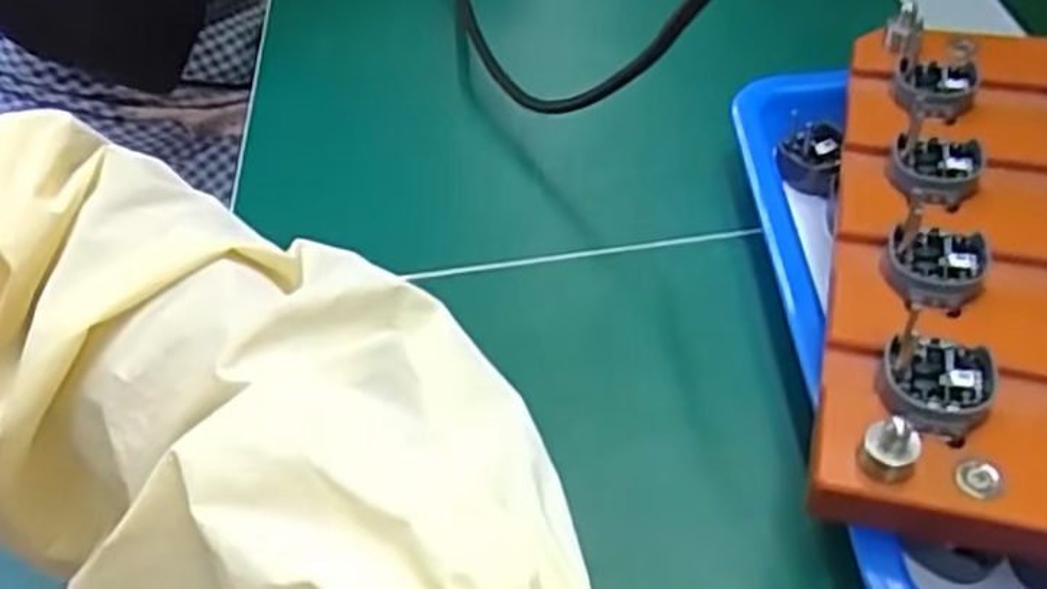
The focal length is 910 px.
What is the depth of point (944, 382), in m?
0.218
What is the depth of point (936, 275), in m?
0.240
